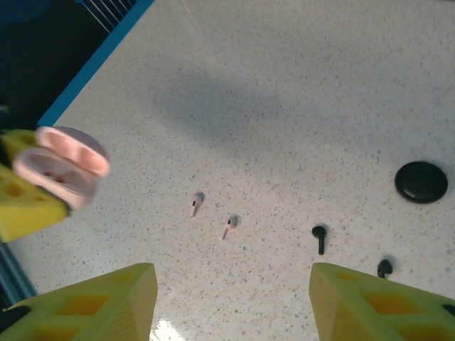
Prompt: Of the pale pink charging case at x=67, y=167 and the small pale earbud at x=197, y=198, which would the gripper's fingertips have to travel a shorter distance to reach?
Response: The pale pink charging case

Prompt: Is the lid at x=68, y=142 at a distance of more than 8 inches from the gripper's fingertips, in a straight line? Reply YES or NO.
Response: NO

